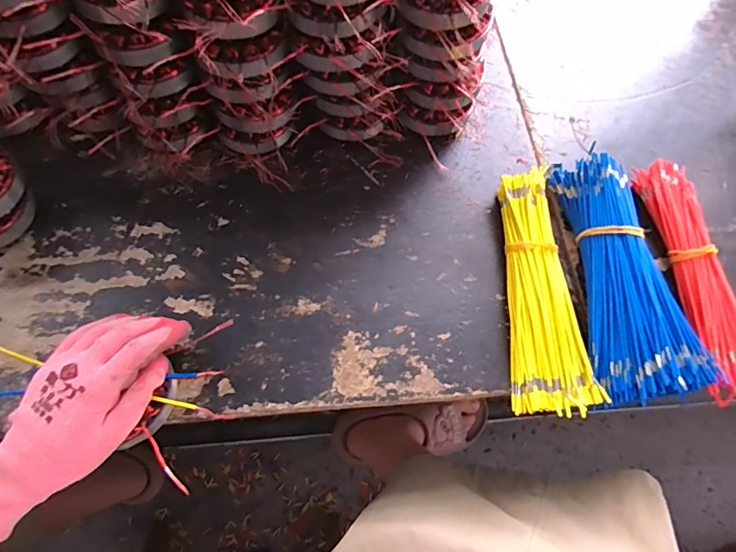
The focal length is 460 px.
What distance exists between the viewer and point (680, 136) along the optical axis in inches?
22.45

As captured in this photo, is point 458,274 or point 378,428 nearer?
point 458,274

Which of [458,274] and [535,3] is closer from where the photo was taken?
[458,274]

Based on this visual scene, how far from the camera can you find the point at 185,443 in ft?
2.46

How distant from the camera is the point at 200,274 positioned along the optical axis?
444 mm

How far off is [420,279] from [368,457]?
1.276 ft

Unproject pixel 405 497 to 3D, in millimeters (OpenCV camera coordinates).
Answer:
(37, 224, 471)

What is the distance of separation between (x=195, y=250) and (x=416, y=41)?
0.29m

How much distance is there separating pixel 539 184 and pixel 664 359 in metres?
0.20

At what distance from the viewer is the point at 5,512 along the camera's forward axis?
286 mm

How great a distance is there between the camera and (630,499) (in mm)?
464

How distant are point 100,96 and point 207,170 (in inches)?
5.07

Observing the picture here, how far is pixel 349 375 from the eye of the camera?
16.26 inches

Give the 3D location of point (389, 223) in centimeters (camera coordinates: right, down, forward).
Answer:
(2.1, -5.5, 48.8)

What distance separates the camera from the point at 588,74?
601 mm

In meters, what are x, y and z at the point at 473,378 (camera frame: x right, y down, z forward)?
(0.094, 0.093, 0.424)

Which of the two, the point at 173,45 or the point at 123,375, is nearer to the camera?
the point at 123,375

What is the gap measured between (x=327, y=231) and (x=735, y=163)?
0.48m

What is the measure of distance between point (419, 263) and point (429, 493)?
235 millimetres

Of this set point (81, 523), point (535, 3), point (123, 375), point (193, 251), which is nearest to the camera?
point (123, 375)

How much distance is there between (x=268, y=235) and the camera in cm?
47.0

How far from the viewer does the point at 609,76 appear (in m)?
0.60

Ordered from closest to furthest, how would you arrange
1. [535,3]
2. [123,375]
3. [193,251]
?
[123,375] → [193,251] → [535,3]
